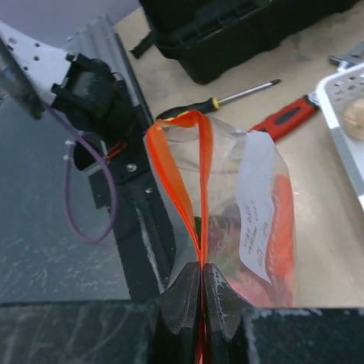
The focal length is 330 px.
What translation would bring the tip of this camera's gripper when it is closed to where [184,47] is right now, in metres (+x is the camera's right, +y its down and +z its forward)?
(-0.006, -0.214, 0.290)

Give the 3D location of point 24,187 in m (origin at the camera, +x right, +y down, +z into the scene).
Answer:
(-0.288, 0.009, 0.626)

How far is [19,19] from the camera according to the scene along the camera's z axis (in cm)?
67.0

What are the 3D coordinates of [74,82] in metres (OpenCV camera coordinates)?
(-0.141, -0.130, 0.443)

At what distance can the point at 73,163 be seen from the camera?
0.595 metres

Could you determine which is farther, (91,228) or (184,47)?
(91,228)

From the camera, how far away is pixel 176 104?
0.551 m

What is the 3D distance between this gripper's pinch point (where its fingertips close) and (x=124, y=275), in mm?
354

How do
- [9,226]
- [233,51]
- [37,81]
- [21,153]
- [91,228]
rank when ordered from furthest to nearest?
[21,153]
[9,226]
[91,228]
[233,51]
[37,81]

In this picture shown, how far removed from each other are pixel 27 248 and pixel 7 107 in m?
0.342

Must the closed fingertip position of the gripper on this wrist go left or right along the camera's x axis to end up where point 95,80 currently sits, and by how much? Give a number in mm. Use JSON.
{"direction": "left", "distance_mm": 124}

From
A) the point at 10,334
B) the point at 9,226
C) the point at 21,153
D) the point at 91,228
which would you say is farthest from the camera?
the point at 21,153

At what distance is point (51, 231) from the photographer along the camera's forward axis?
22.08 inches

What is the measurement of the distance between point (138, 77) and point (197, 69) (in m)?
0.163

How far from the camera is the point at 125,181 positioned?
530 millimetres

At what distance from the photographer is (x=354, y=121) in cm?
37.6

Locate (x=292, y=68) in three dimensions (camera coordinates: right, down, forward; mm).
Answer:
(167, -171, 483)

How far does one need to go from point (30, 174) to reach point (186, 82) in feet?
1.100

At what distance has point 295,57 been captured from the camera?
48.7cm

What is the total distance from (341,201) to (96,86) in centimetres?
35.1

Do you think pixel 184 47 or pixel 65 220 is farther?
pixel 65 220

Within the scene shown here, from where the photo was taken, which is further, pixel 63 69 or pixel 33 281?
pixel 33 281

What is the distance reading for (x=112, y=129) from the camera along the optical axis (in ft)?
1.728

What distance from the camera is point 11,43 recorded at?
40.5cm

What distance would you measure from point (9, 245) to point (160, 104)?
14.11 inches

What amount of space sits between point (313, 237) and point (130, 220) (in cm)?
26.2

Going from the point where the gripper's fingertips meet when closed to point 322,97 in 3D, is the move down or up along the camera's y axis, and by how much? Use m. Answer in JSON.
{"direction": "up", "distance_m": 0.132}
